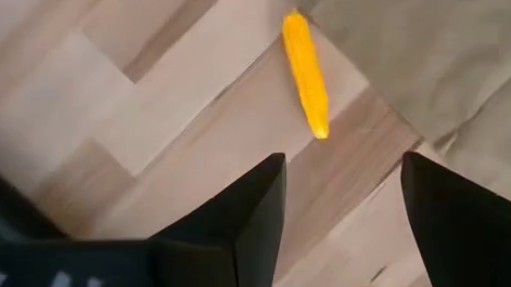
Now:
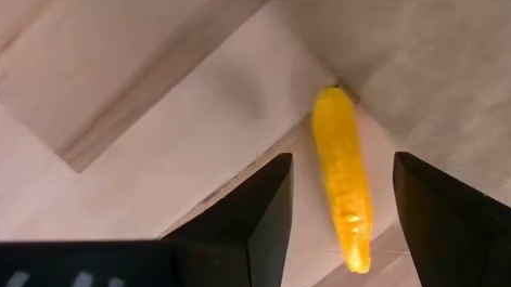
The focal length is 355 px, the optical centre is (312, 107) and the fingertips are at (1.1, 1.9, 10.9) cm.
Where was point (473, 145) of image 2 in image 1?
[389, 49]
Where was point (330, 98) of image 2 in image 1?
[291, 16]
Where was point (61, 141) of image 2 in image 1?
[125, 62]
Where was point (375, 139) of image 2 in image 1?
[324, 44]
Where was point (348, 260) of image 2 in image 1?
[314, 129]
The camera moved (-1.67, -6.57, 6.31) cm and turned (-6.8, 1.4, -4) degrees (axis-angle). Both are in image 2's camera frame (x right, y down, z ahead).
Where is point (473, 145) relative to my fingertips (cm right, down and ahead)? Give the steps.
Match in image 1: (389, 49)
Lens distortion: small
Corrected for the turn = (389, 49) rotated by (6.8, -1.4, 4) degrees = (387, 11)
Disparity in y = 11 - 145 = -134 px
Pixels from centre = 11 - 107 = -96 px
Depth = (focal length × move down - pixels from centre × move ahead) / disparity = (355 × (-6.57) - (-96) × 6.31) / (-134) = (-2332.35 - (-605.76)) / (-134) = -1726.59 / (-134) = 12.9 cm
Right of the camera = (x - centre x) × depth / focal length = (473 - 312) × 12.9 / 355 = 5.9 cm
Down from the camera = (y - centre y) × depth / focal length = (145 - 107) × 12.9 / 355 = 1.4 cm
Offset = (right, down, depth) - fingertips = (5.9, 1.4, 12.9) - (1.1, 1.9, 10.9) = (4.8, -0.5, 2.0) cm
Would closing now pinch that exact spot? no
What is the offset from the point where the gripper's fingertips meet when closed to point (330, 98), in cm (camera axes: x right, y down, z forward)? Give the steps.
Match in image 1: (291, 16)
Lens distortion: small
Corrected for the turn = (291, 16) rotated by (6.8, -1.4, 4) degrees = (289, -32)
Disparity in y = -32 - 98 = -130 px
Pixels from centre = -32 - 107 = -139 px
Depth = (focal length × move down - pixels from centre × move ahead) / disparity = (355 × (-6.57) - (-139) × 6.31) / (-130) = (-2332.35 - (-877.09)) / (-130) = -1455.26 / (-130) = 11.2 cm
Right of the camera = (x - centre x) × depth / focal length = (330 - 312) × 11.2 / 355 = 0.6 cm
Down from the camera = (y - centre y) × depth / focal length = (98 - 107) × 11.2 / 355 = -0.3 cm
Offset = (right, down, depth) - fingertips = (0.6, -0.3, 11.2) - (1.1, 1.9, 10.9) = (-0.5, -2.2, 0.3) cm
Would closing now pinch that exact spot? no
